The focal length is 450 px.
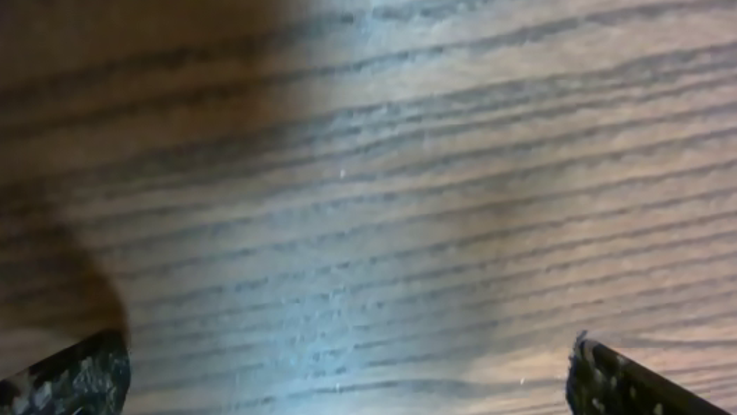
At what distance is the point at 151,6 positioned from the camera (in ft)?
0.250

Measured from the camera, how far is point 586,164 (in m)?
0.110

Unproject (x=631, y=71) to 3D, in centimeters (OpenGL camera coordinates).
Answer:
(5.9, 3.1, -10.2)

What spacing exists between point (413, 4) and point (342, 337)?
7.8cm

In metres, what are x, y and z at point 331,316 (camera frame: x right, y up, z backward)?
(-0.009, -0.026, -0.111)

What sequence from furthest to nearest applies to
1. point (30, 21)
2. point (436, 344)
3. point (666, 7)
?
1. point (436, 344)
2. point (666, 7)
3. point (30, 21)

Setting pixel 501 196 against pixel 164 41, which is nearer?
pixel 164 41

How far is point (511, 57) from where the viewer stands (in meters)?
0.095

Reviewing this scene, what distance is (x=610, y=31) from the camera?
0.097 meters

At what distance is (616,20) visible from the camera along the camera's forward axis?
9.6cm

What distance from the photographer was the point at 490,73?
95 millimetres

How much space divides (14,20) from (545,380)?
0.505ft

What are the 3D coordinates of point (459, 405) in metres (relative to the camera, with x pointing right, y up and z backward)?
(0.027, -0.058, -0.134)

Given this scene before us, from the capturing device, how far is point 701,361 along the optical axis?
151 mm

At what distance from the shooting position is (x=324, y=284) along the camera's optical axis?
107mm

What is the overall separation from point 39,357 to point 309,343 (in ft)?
0.196

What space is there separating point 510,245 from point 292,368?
63 millimetres

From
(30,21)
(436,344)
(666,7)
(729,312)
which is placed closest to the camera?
(30,21)

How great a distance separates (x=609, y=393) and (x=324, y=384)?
0.220 ft

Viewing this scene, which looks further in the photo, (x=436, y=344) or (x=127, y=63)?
(x=436, y=344)

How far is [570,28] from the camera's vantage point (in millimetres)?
95

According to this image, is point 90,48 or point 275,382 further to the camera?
point 275,382

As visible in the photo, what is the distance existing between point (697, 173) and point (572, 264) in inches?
1.54
